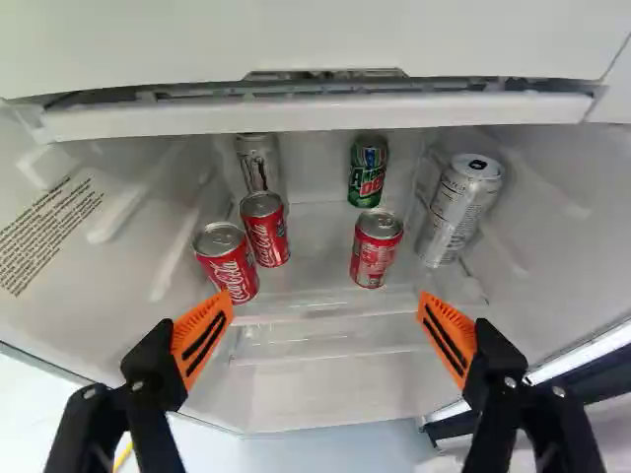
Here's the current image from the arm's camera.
<question>Given the lone red can located at (377, 250) and the green can located at (367, 172), return the one farther from the camera.</question>
<answer>The green can, it's more distant.</answer>
<question>how long the lone red can located at (377, 250) is?</question>
<answer>0.11 meters.</answer>
<question>Planning a pinch grasp on the lone red can located at (377, 250): how wide is it?</question>
<answer>My estimate is 0.05 meters.</answer>
<question>how long the tall silver can located at (459, 211) in real life</question>
<answer>It's 0.16 meters long.</answer>
<question>Any idea how wide the tall silver can located at (459, 211) is?</question>
<answer>It's about 0.06 meters across.</answer>
<question>Please compare the tall silver can located at (459, 211) and the shelf and say which is nearer to the camera.</question>
<answer>The tall silver can is in front.</answer>
<question>How distant is the lone red can located at (377, 250) from the green can located at (367, 172)?</question>
<answer>0.18 meters or so.</answer>
